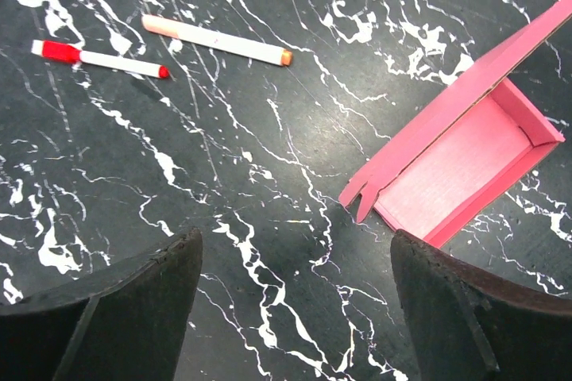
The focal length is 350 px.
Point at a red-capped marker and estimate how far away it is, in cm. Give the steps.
Location: (56, 51)
Edge pixels: (32, 45), (168, 76)
Span in pixels = √((168 − 32)² + (76 − 45)²) = 139 px
Physical span ≈ 11.8 cm
Distance from the camera = focal length × physical span / span in pixels = 350 × 11.8 / 139 = 29.7 cm
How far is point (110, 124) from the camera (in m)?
0.285
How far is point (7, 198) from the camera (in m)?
0.293
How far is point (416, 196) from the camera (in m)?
0.264
